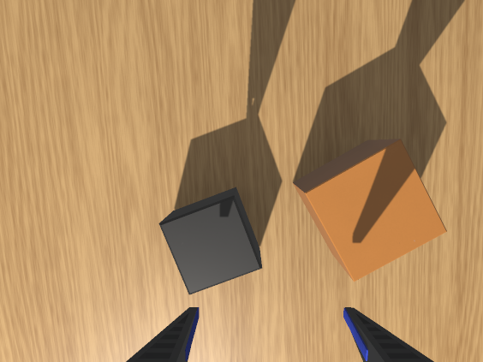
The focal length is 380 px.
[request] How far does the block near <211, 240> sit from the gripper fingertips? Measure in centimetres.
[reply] 5.1 centimeters
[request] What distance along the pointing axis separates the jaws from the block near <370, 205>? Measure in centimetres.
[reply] 2.6 centimeters
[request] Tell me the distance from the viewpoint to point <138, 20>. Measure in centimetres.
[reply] 22.1 centimeters
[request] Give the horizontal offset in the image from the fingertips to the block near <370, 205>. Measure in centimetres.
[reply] 4.9 centimeters to the right
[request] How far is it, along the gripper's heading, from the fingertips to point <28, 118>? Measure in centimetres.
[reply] 7.9 centimeters
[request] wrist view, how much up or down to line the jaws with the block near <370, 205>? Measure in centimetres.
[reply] 4.2 centimeters up
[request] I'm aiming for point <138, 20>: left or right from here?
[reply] left
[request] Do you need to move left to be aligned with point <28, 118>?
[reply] yes
